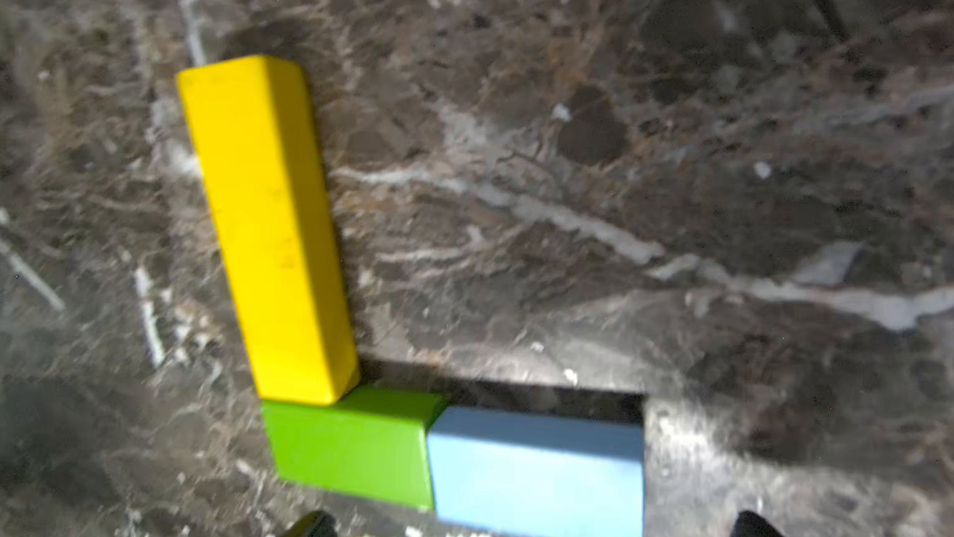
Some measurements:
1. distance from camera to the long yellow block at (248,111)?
I'd estimate 10.7 cm.
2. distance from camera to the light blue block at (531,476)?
I'd estimate 11.2 cm.
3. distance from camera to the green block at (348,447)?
I'd estimate 12.9 cm.
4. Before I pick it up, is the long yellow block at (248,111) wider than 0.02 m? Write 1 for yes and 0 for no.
1
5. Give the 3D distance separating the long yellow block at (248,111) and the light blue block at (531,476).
Straight line: 11.4 cm.
